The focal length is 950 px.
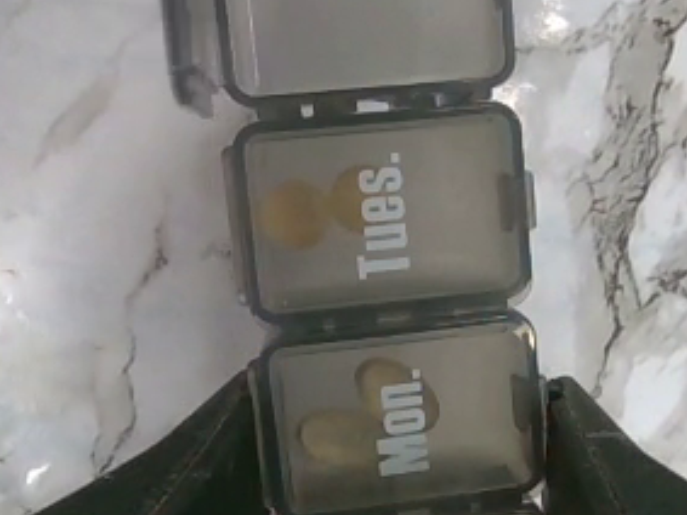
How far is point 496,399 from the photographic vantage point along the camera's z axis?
130 mm

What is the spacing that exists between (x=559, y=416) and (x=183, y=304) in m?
0.09

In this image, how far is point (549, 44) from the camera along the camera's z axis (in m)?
0.20

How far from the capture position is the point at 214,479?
0.11m

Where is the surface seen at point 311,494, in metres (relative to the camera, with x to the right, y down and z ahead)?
(-0.004, 0.033, 0.132)

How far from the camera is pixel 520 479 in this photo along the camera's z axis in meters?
0.13

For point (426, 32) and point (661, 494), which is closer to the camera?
point (661, 494)

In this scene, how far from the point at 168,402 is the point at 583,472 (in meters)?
0.10

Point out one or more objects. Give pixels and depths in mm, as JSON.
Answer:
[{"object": "containers", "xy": [404, 416], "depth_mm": 130}]

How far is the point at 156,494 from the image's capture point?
0.10 metres

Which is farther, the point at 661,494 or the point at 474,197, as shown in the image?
the point at 474,197

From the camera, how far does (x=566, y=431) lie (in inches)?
4.68

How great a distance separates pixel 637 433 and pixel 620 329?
0.02 metres

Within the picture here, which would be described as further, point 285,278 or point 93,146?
point 93,146

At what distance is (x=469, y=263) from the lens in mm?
127

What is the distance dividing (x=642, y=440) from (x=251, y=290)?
0.396 ft

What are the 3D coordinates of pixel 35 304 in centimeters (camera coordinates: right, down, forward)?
(-5.7, 0.9, 18.3)

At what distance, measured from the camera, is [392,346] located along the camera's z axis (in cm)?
12.9
